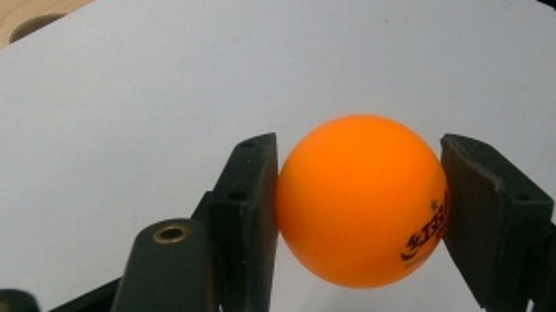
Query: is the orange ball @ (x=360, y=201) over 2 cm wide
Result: Yes
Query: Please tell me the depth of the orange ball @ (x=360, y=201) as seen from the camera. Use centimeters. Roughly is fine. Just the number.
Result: 8
